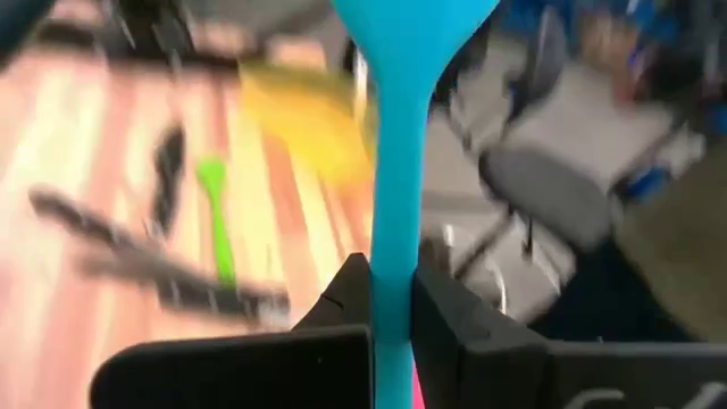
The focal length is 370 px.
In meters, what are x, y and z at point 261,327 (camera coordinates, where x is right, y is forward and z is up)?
(-0.110, 0.387, -0.126)

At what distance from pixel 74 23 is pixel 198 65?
0.655ft

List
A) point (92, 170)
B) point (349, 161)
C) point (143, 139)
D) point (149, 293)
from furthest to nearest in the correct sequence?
point (349, 161) → point (143, 139) → point (92, 170) → point (149, 293)

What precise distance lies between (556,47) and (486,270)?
0.939 meters

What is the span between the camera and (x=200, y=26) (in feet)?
2.435

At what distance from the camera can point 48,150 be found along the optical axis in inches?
17.32

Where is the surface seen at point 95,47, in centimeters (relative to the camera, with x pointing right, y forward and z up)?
(-42.6, 57.4, 25.4)

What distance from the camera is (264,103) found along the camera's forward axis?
62.7 cm

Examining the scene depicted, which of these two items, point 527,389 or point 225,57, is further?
point 225,57

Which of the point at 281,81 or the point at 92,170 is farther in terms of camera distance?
the point at 281,81

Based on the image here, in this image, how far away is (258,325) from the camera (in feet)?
1.267

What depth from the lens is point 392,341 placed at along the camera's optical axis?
0.088 metres

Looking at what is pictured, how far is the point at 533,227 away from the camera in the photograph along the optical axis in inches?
37.57

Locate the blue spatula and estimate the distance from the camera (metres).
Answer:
[400, 170], 0.087 metres

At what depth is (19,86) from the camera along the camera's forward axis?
1.608 ft

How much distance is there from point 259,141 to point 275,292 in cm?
27.2

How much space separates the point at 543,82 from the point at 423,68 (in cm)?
108.8

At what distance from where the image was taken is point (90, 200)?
16.34 inches
